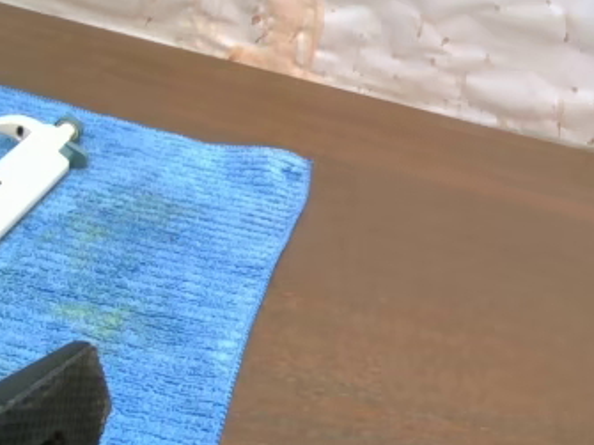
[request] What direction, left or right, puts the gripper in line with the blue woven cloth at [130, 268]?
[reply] left
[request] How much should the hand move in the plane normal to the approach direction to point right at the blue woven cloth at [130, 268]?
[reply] left: 151 mm, down: 128 mm
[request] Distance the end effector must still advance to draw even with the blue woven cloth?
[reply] 190 mm
